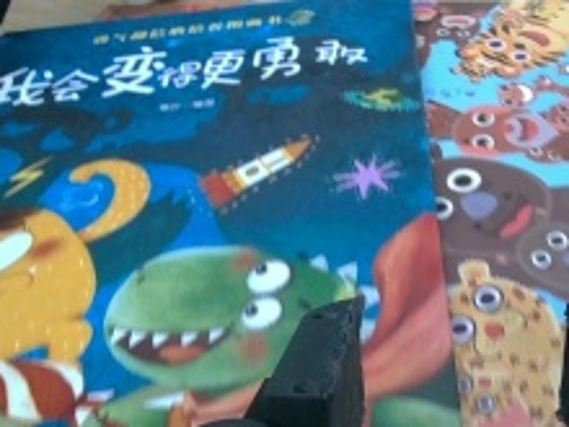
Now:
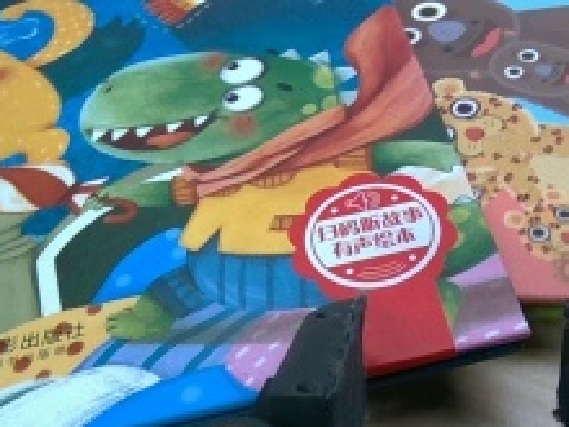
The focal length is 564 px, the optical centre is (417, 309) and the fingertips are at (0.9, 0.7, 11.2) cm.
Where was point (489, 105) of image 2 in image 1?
[512, 296]
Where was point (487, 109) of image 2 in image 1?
[510, 302]
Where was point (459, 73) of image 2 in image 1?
[485, 255]
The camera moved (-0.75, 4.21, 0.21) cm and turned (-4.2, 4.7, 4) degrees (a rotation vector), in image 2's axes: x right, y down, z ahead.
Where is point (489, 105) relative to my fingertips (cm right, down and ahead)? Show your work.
Match in image 1: (512, 296)
Lens distortion: small
Without the rotation = (512, 296) rotated by (4.2, -4.7, -4) degrees = (463, 250)
Parallax in y = 250 - 105 = 145 px
Pixels from centre = 250 - 309 = -59 px
Depth = (focal length * move down - pixels from centre * move ahead) / parallax = (564 * 4.21 - (-59) * 0.21) / 145 = (2374.44 - (-12.39)) / 145 = 2386.83 / 145 = 16.5 cm
Right of the camera = (x - centre x) * depth / focal length = (489 - 417) * 16.5 / 564 = 2.1 cm
Down from the camera = (y - centre y) * depth / focal length = (105 - 309) * 16.5 / 564 = -6.0 cm
From the fingertips = (right, down, depth) - fingertips = (2.1, -6.0, 16.5) - (0.9, 0.7, 11.2) = (1.2, -6.7, 5.3) cm
Between the fingers? no
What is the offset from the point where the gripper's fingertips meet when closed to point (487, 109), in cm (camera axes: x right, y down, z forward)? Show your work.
Match in image 1: (510, 302)
Lens distortion: small
Without the rotation = (510, 302) rotated by (4.2, -4.7, -4) degrees = (461, 256)
Parallax in y = 256 - 109 = 147 px
Pixels from centre = 256 - 309 = -53 px
Depth = (focal length * move down - pixels from centre * move ahead) / parallax = (564 * 4.21 - (-53) * 0.21) / 147 = (2374.44 - (-11.13)) / 147 = 2385.57 / 147 = 16.2 cm
Right of the camera = (x - centre x) * depth / focal length = (487 - 417) * 16.2 / 564 = 2.0 cm
Down from the camera = (y - centre y) * depth / focal length = (109 - 309) * 16.2 / 564 = -5.7 cm
From the fingertips = (right, down, depth) - fingertips = (2.0, -5.7, 16.2) - (0.9, 0.7, 11.2) = (1.1, -6.4, 5.0) cm
Between the fingers? no
